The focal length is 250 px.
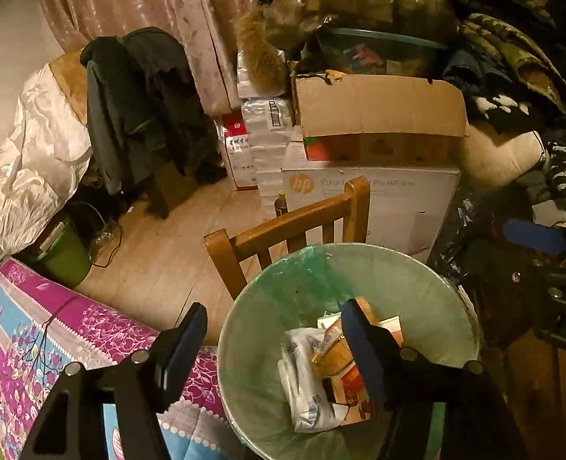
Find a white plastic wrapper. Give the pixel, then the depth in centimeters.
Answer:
(305,387), 23.8 centimeters

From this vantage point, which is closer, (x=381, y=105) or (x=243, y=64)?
(x=381, y=105)

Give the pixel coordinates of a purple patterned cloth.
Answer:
(50,342)

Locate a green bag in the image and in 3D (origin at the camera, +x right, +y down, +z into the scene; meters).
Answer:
(415,286), at (0.155, 0.063, 0.256)

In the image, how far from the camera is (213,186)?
4.733 ft

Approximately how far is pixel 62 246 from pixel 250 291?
1230 mm

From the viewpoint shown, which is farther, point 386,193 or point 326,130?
point 386,193

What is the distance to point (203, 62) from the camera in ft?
2.841

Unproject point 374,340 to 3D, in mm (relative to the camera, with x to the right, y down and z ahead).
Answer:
(35, 41, 82)

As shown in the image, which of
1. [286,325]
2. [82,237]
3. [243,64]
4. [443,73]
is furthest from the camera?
[82,237]

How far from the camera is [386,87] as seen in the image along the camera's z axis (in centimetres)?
42.3

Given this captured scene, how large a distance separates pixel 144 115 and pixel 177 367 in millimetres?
1083

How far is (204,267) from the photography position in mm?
1004

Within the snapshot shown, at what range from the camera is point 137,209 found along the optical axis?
55.89 inches

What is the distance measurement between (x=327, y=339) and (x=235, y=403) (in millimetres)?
125

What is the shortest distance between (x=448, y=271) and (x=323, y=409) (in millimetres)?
557

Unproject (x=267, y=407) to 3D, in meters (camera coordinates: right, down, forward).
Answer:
(-0.014, 0.180, 0.207)

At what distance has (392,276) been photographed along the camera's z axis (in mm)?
275

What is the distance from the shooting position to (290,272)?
27.5 cm

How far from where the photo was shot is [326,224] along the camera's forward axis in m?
0.389
